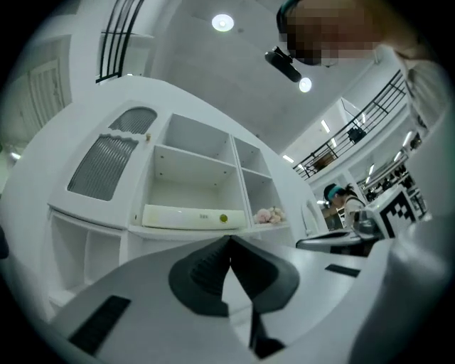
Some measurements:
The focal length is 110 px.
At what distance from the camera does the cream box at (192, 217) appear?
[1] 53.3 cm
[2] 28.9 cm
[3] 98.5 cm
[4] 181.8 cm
2

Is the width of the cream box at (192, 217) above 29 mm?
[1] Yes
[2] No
1

